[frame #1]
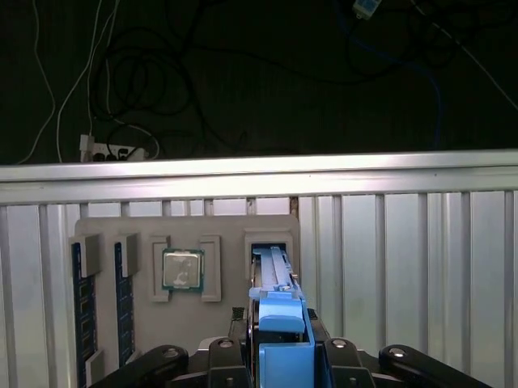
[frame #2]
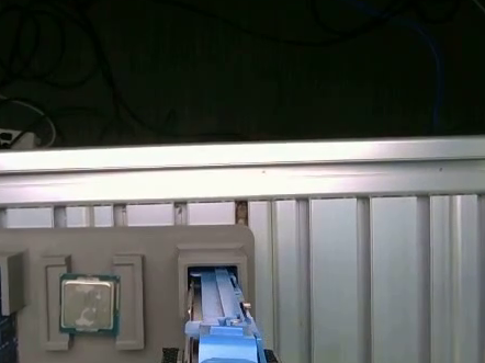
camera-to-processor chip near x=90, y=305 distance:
267 millimeters
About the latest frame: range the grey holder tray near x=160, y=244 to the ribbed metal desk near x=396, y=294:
159 millimeters
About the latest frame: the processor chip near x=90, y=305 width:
37 millimeters
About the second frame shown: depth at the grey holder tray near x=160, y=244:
277 millimeters
